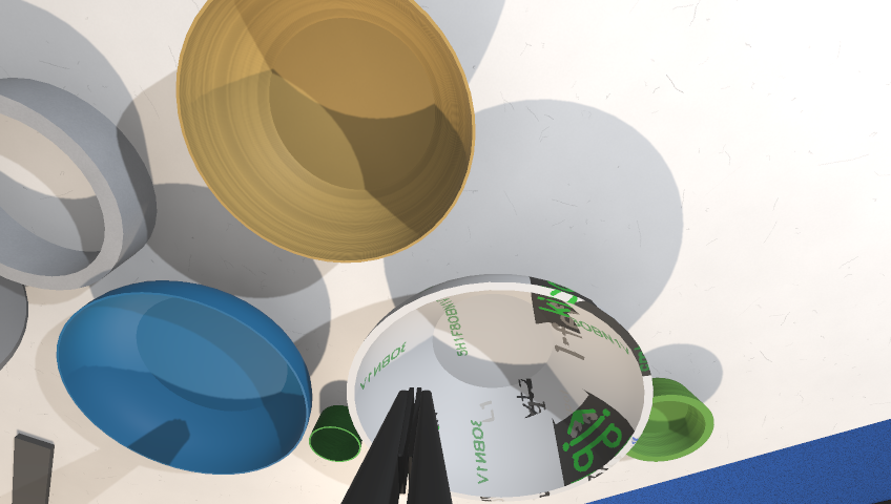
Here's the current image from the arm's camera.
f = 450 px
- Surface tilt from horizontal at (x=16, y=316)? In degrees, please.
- about 90 degrees
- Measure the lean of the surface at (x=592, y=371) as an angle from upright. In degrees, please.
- about 41 degrees
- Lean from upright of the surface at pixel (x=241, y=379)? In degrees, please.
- about 90 degrees
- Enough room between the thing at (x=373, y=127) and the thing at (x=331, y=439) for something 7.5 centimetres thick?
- yes
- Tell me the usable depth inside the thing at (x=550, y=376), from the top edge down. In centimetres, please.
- about 4.5 centimetres
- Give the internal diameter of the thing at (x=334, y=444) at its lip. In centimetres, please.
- about 2.9 centimetres
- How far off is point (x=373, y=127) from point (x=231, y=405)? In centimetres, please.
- about 19.6 centimetres
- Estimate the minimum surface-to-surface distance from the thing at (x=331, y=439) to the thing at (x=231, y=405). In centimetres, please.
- about 0.9 centimetres
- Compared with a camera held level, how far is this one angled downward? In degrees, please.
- about 61 degrees
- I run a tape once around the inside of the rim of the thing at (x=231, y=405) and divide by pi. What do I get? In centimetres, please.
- about 12.4 centimetres
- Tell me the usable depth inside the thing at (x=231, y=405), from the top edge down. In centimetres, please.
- about 2.8 centimetres
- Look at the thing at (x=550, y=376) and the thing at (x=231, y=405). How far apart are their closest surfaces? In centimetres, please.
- about 2.9 centimetres
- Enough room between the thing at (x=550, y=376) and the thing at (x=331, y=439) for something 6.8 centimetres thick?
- no
